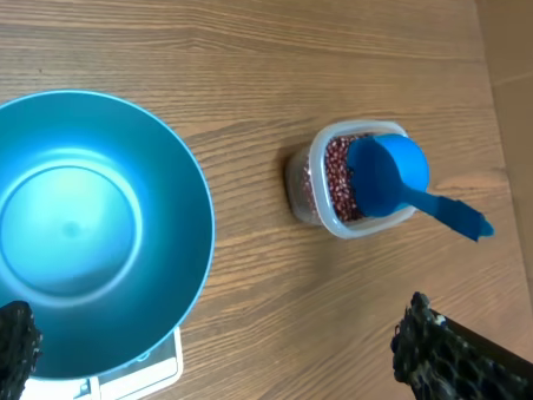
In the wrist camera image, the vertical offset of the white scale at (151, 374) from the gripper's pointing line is 0.211 m down.
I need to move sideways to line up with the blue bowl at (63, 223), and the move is 0.120 m to the left.
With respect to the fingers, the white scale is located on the left.
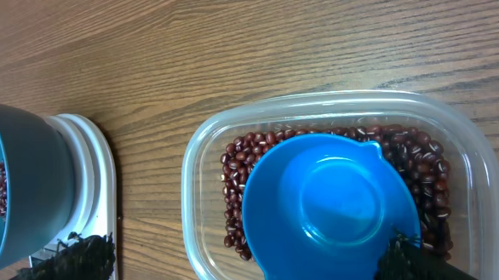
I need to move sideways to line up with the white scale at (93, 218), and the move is 0.168 m to the left.
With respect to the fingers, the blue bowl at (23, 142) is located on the left.
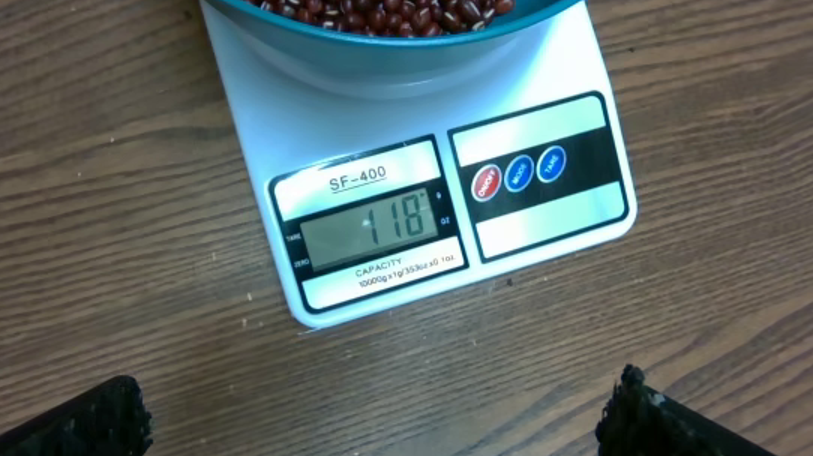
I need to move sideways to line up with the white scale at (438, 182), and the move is 0.022 m to the right.
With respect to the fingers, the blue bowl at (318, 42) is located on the left.
